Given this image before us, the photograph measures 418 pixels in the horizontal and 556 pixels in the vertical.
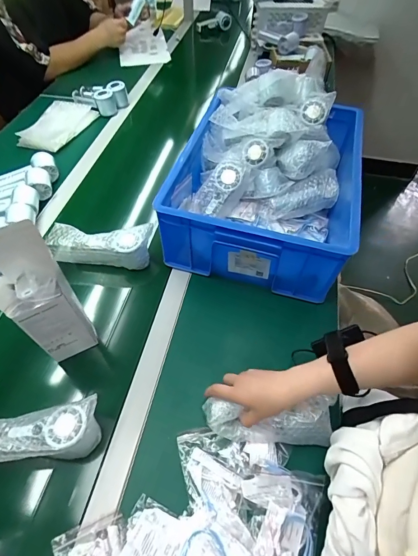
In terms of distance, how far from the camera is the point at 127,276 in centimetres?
71.7

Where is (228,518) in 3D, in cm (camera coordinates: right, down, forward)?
(2.6, 31.9, 43.7)

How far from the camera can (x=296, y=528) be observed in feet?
1.42

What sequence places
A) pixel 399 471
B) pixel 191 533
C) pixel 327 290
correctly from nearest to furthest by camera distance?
pixel 399 471
pixel 191 533
pixel 327 290

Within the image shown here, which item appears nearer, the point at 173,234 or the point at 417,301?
the point at 173,234

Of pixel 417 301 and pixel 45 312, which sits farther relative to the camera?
pixel 417 301

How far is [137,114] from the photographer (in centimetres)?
150.4

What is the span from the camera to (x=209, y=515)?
43.8 cm

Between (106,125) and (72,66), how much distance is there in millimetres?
334

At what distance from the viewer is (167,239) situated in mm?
622

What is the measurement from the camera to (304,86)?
0.70 metres

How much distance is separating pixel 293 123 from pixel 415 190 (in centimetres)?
169.2

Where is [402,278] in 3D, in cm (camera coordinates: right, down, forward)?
(91.9, 0.1, 156.8)

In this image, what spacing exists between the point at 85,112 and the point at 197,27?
2.635ft

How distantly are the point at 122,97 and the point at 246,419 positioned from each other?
0.98 metres

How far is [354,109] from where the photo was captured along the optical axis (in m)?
0.76

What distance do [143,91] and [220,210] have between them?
1.04 metres

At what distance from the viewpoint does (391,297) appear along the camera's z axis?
151.7 cm

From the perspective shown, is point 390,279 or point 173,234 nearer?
point 173,234

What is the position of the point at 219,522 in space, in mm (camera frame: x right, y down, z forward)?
(13, 322, 434)

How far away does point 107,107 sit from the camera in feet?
3.30

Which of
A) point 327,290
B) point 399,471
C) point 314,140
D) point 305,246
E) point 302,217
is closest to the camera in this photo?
point 399,471

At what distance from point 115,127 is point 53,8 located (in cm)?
56.1
